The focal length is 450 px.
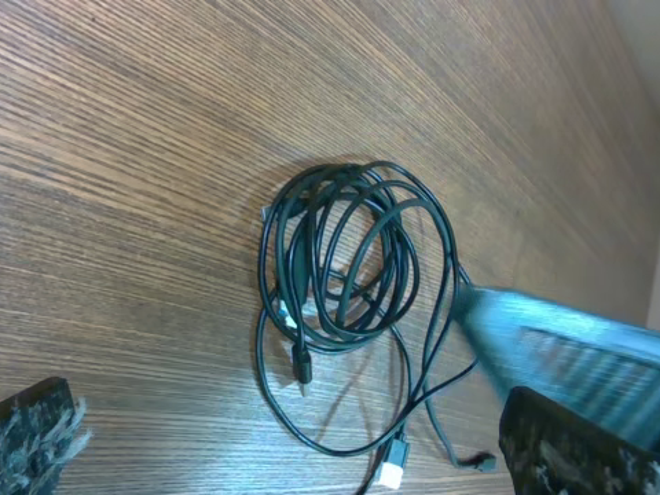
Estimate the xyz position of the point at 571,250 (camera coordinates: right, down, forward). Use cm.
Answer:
(25.7, 0.4, 49.7)

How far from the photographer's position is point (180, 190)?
0.624ft

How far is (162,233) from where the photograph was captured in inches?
7.32

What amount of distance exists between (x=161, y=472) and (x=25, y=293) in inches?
3.93

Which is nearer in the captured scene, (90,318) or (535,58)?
(90,318)

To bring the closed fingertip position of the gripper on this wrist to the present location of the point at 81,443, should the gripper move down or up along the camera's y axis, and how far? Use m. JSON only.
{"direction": "down", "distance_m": 0.044}

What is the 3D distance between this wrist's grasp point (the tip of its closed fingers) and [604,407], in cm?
10.1

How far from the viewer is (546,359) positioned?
0.140 m

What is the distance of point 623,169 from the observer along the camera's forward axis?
23.42 inches

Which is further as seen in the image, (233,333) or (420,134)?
(420,134)

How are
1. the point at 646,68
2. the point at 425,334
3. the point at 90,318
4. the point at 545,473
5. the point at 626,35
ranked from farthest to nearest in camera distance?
the point at 646,68 → the point at 626,35 → the point at 425,334 → the point at 90,318 → the point at 545,473

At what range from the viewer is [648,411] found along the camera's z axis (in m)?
0.136

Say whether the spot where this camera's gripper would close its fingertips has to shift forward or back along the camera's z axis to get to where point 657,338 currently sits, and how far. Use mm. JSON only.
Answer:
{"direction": "forward", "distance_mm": 38}

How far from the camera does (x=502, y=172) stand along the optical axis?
38.2 centimetres

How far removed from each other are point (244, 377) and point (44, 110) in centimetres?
14.6

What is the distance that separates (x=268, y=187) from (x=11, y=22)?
12.1 cm

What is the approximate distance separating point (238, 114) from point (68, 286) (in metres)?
0.106

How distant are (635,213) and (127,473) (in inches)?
27.62

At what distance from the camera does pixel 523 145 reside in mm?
403

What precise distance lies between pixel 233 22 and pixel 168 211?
0.093 meters

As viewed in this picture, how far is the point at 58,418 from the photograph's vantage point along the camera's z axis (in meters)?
0.085

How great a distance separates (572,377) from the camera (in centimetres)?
13.9

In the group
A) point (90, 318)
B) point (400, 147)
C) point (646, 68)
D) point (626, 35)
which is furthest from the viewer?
point (646, 68)

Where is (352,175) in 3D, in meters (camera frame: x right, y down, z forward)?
(0.012, -0.040, 0.250)

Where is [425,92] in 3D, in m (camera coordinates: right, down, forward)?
(0.063, -0.103, 0.303)

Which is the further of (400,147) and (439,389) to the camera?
(439,389)

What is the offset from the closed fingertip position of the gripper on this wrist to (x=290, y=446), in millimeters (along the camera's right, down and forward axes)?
(-13, 76, 150)
